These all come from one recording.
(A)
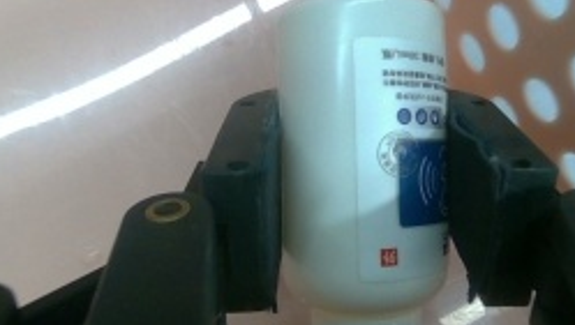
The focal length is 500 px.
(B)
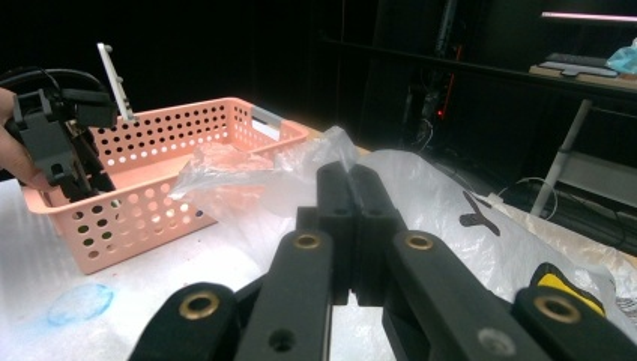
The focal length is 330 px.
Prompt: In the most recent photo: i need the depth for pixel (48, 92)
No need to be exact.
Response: around 284 mm

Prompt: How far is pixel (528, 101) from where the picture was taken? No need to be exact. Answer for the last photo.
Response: around 1523 mm

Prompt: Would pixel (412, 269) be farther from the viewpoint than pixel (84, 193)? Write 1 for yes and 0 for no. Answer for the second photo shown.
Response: 0

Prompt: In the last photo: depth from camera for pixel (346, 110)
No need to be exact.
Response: around 1581 mm

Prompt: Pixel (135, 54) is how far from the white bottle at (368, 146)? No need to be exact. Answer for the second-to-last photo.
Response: around 73 mm

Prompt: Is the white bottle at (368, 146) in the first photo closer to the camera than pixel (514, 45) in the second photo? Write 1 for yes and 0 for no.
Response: 1

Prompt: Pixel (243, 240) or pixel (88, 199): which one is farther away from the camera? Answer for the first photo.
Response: pixel (88, 199)

